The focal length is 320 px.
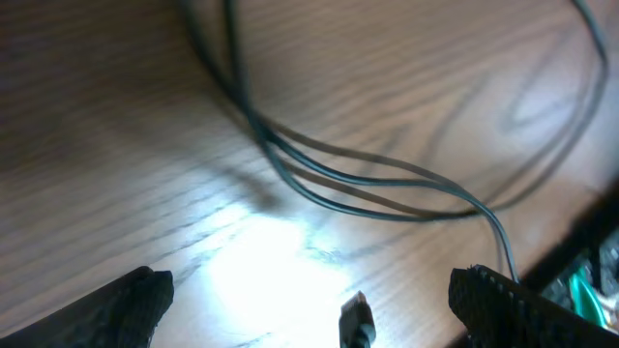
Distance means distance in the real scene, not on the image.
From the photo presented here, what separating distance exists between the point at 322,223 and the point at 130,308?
123mm

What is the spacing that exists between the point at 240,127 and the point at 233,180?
2.7 centimetres

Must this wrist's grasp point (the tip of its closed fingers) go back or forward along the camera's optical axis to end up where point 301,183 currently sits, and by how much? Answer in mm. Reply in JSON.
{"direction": "forward", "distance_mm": 83}

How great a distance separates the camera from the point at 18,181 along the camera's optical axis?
124mm

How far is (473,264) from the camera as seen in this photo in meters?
0.262

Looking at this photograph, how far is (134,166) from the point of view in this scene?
14.1cm

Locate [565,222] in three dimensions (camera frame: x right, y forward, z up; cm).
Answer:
(25.7, 31.6, -4.9)

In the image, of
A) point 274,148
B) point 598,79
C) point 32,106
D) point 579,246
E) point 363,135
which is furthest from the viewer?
point 579,246

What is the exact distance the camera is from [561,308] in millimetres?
63

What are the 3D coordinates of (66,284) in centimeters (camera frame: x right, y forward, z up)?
(-10.9, 13.8, -4.9)

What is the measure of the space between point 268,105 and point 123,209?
8.4 cm

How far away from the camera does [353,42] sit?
0.176 m

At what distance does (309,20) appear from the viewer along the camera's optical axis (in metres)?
0.163

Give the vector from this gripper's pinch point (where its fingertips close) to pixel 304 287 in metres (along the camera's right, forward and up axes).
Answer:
(-0.004, 0.097, -0.036)

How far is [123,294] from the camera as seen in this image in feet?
0.247

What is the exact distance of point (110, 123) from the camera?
134 millimetres

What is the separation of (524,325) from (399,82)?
0.515 ft

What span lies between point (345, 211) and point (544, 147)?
206mm

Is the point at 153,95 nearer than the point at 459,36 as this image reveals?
Yes

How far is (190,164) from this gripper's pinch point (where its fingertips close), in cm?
8.9

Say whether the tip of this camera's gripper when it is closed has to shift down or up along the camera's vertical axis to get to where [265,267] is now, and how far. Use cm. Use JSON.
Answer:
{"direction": "down", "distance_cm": 1.9}

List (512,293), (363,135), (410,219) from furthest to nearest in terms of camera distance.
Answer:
(410,219)
(363,135)
(512,293)

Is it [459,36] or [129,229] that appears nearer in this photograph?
[129,229]

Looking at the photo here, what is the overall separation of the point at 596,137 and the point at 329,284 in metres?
0.313

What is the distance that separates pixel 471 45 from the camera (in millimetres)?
216

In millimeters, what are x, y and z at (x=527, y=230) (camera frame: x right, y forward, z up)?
(200, 289, -52)

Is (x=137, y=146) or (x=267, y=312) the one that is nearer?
(x=137, y=146)
